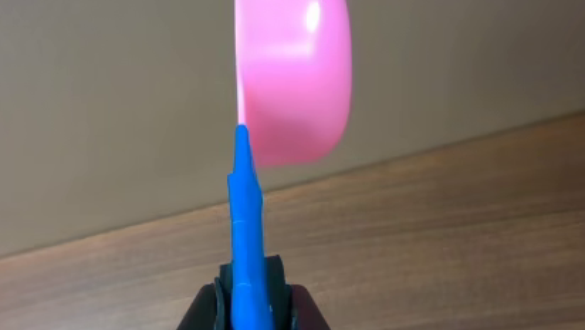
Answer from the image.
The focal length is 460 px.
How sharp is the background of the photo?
It is soft and blurry.
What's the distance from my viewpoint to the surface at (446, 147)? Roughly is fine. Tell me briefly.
63 cm from the camera.
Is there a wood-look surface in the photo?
Yes, there is.
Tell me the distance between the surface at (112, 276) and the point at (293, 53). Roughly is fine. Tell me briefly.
It comes to 61 cm.
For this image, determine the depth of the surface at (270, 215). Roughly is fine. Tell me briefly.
About 64 cm from the camera.
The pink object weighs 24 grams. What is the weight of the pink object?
24 grams
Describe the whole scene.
A glossy pink object with rounded corners hangs down from the top of the view, with a pointed bright blue shape just below it. Dark gripper parts show at the bottom edge. Behind them are a brown wood-look surface and a plain greyish-beige area.
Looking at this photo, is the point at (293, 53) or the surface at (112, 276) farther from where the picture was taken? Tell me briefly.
The surface at (112, 276) is further.
